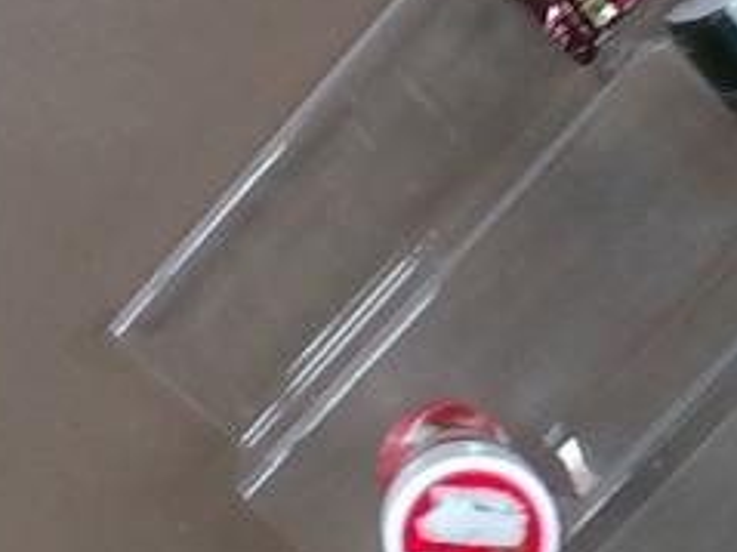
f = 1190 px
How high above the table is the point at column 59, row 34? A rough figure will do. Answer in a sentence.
Measured up from the table, the point at column 59, row 34 is at 0 millimeters.

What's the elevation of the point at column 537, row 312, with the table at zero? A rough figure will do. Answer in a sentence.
The point at column 537, row 312 is 55 millimeters above the table.

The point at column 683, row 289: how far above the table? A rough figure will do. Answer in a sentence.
Relative to the table, the height of the point at column 683, row 289 is 51 millimeters.

